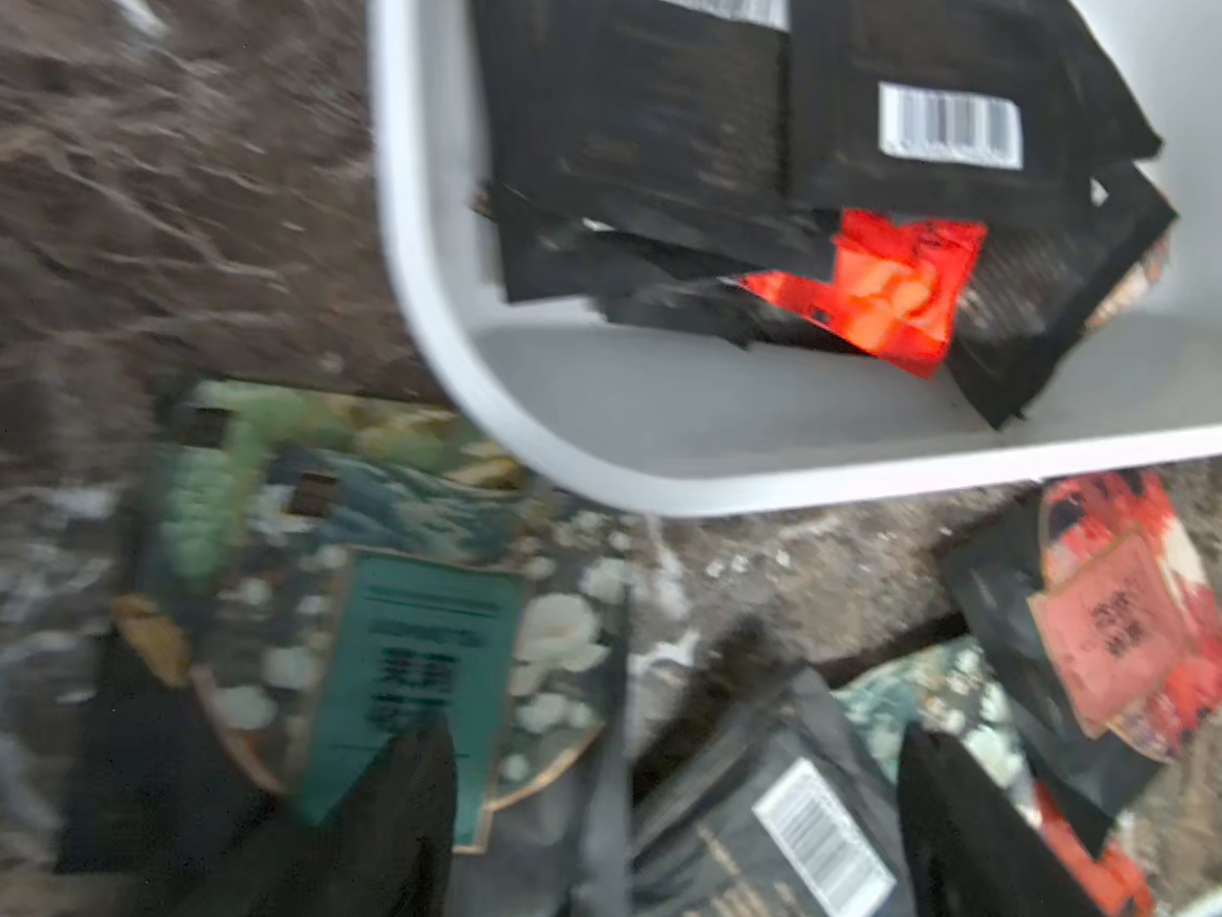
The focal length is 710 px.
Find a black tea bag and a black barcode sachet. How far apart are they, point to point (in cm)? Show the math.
Black tea bag: at (958, 96), depth ~ 16.9 cm
Black barcode sachet: at (798, 807), depth ~ 16.8 cm
Offset across the image ~ 16.4 cm
Depth offset = 16.9 - 16.8 = 0.1 cm
Straight-line distance = sqrt(offset across the image**2 + depth offset**2) = sqrt(16.4**2 + 0.1**2) = 16.4 cm
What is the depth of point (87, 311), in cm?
15.0
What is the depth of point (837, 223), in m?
0.17
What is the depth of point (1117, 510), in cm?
21.7
